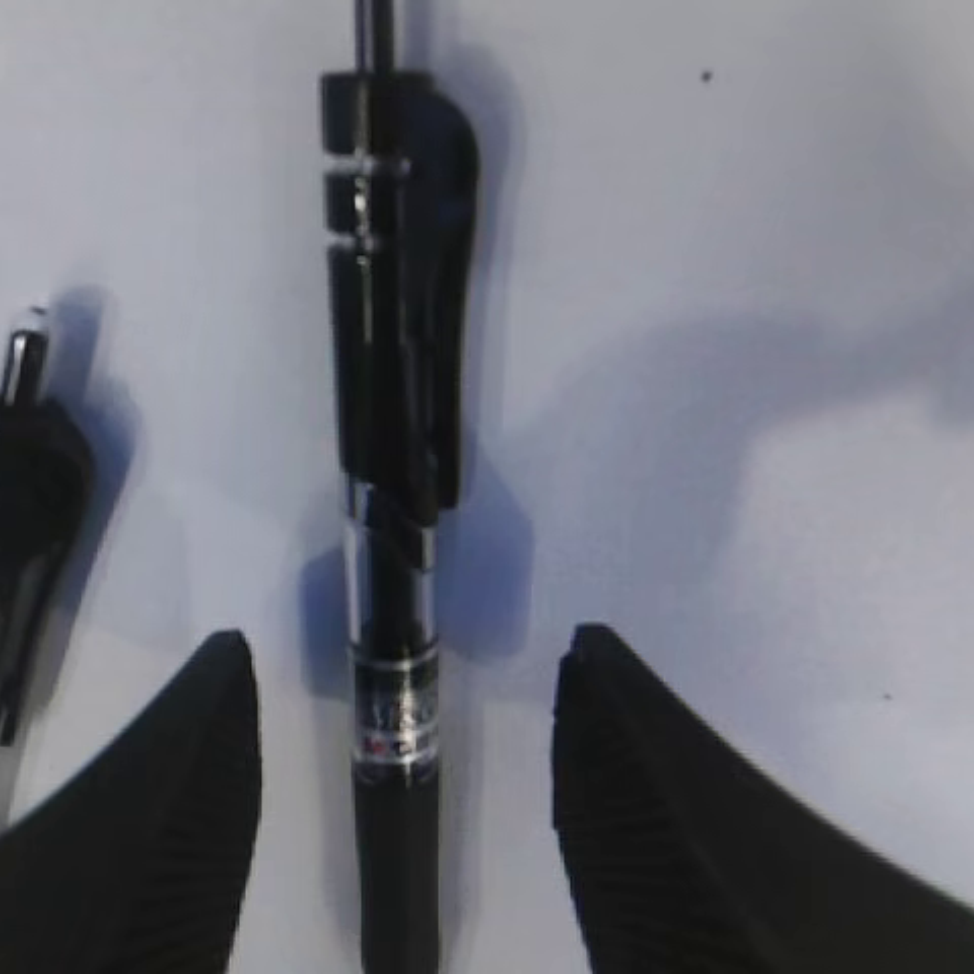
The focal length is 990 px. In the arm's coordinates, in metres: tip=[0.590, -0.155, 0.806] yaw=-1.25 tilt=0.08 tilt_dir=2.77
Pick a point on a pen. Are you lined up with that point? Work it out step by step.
Pen: at (392, 506)
Going straight down, the gripper lands at: (400, 657)
Offset right in the picture ≈ -0.001 m
Offset up in the picture ≈ 0.020 m
Picture right, in the arm's axes = (cos(yaw), sin(yaw)) = (cos(-1.25), sin(-1.25)) = (0.315, -0.949)
Picture up, in the arm's axes = (-sin(yaw), cos(yaw)) = (0.949, 0.315)
Move = offset right × picture right + offset up × picture up = -0.001 × (0.315, -0.949) + 0.020 × (0.949, 0.315) = (0.019, 0.007) m
New position = tip + move = (0.590, -0.155) + (0.019, 0.007) = (0.609, -0.148) m
Length of the move = √(0.019² + 0.007²) = 0.02025 m
Lined up (within 0.02 m)? 0.02025 ≥ 0.02, so no
